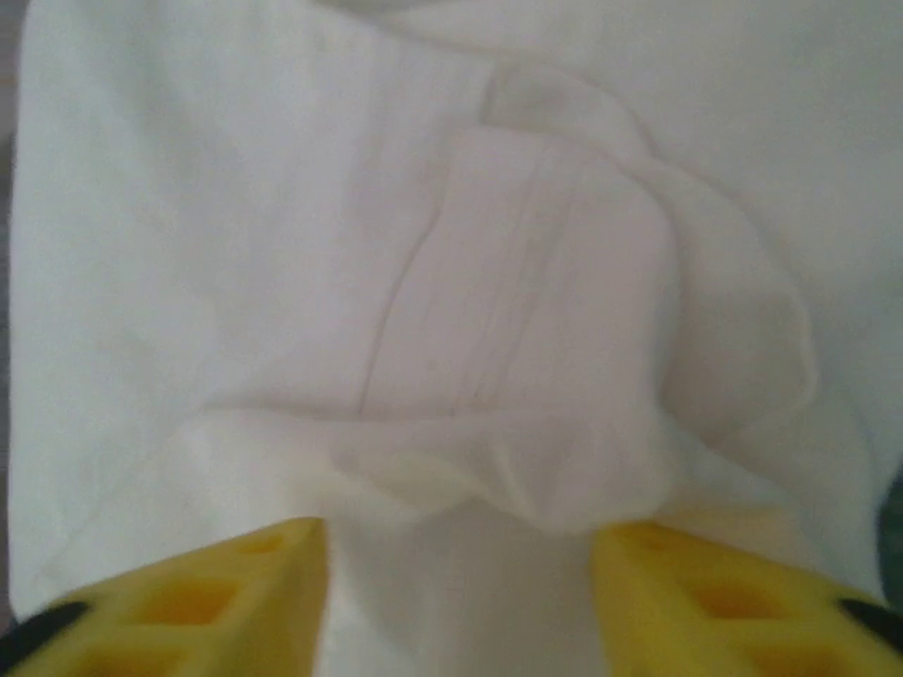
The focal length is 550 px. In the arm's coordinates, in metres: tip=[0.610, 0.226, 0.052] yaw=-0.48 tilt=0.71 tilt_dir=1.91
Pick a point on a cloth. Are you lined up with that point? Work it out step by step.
Cloth: at (431, 295)
Going straight down, the gripper lands at: (513, 509)
Gap right in the picture ≈ -0.019 m
Gap up in the picture ≈ 0.044 m
Picture right, in the arm's axes = (cos(yaw), sin(yaw)) = (cos(-0.48), sin(-0.48)) = (0.887, -0.462)
Picture up, in the arm's axes = (-sin(yaw), cos(yaw)) = (0.462, 0.887)
Move = gap right × picture right + gap up × picture up = -0.019 × (0.887, -0.462) + 0.044 × (0.462, 0.887) = (0.003, 0.048) m
Goal = tip + move = (0.610, 0.226) + (0.003, 0.048) = (0.613, 0.274) m
Distance to move = √(0.003² + 0.048²) = 0.048 m
Lined up (within 0.02 m)? 0.048 ≥ 0.02, so no
